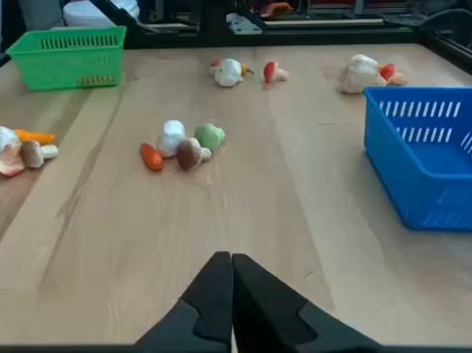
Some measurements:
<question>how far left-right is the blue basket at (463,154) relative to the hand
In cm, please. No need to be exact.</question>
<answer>24 cm to the right, more or less.</answer>
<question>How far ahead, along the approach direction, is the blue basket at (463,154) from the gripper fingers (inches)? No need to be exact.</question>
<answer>10 in.</answer>
